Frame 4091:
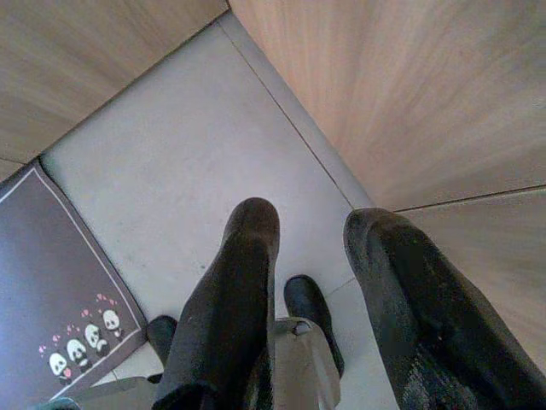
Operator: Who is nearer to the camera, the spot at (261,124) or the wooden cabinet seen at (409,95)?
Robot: The wooden cabinet seen at (409,95)
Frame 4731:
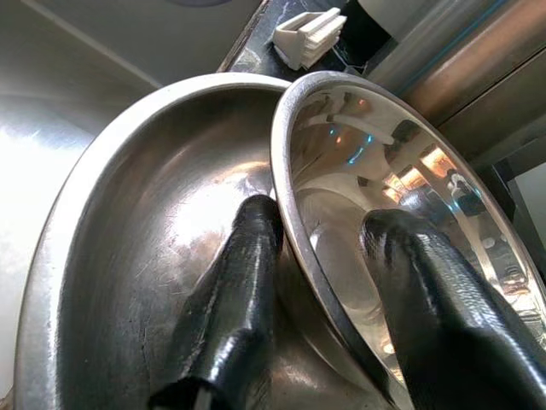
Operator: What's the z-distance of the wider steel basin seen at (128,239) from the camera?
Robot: Around 9.9 centimeters
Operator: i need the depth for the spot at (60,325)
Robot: Around 6.7 centimeters
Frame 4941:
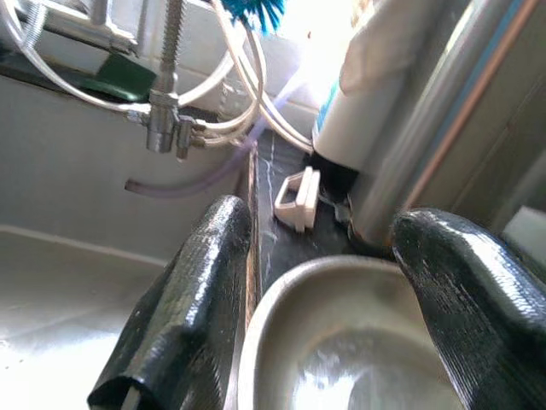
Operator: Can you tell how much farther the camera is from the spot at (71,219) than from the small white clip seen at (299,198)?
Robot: Around 19.7 centimeters
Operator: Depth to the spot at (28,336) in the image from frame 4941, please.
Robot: Around 37.5 centimeters
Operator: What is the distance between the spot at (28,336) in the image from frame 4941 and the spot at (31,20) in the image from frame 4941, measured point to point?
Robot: Around 32.9 centimeters
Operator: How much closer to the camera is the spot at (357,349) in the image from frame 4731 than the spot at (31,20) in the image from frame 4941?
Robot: 26.3 centimeters
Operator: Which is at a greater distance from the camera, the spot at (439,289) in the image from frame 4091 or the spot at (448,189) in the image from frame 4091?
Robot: The spot at (448,189) in the image from frame 4091
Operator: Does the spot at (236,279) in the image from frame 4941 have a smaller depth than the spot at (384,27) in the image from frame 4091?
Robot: Yes
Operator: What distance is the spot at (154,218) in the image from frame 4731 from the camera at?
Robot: Around 10.9 centimeters
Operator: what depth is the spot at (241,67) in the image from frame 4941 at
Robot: Around 37.3 centimeters
